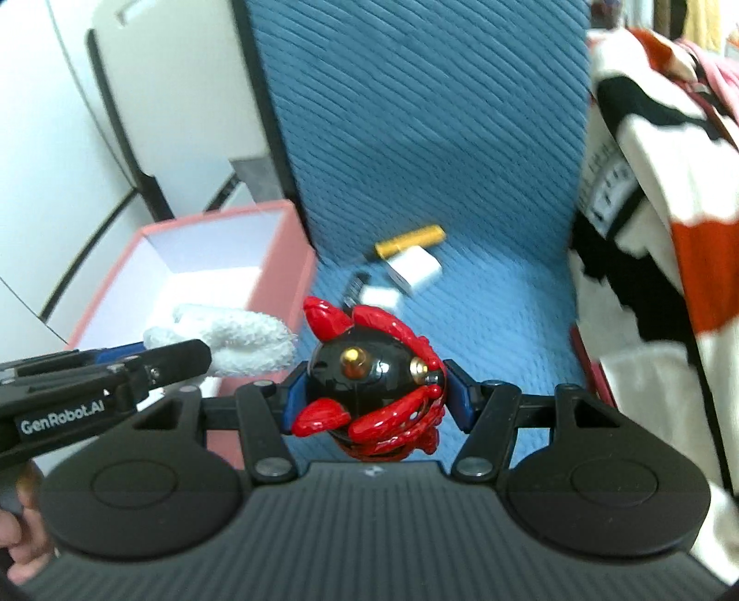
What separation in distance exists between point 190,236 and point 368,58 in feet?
1.237

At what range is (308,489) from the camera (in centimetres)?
5.2

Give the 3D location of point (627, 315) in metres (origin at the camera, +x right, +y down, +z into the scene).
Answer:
(0.225, 0.019, 0.248)

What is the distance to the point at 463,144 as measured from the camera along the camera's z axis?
0.343m

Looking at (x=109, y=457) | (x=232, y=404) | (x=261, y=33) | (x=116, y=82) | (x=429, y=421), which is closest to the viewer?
(x=109, y=457)

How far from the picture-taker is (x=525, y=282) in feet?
1.350

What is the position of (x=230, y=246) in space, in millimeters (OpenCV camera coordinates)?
(-212, -72, 498)

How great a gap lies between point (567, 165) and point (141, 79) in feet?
1.926

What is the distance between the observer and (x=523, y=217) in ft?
1.266

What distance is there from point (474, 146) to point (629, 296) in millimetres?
219

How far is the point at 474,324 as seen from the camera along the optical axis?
0.389m

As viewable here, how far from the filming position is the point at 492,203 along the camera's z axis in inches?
15.19

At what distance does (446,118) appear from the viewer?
0.327m

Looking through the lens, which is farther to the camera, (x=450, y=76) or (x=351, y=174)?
(x=351, y=174)

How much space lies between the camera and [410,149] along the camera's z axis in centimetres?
36.2

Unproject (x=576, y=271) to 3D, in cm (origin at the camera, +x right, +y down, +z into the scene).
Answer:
(25.0, -2.7, 37.5)

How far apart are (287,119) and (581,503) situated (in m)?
0.413

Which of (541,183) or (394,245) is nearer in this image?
(541,183)

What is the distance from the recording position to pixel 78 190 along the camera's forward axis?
0.500 m

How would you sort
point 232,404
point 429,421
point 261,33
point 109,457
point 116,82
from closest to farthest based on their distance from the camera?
point 109,457
point 232,404
point 429,421
point 261,33
point 116,82

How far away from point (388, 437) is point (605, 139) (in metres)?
0.428

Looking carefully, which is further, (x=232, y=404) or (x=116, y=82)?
(x=116, y=82)
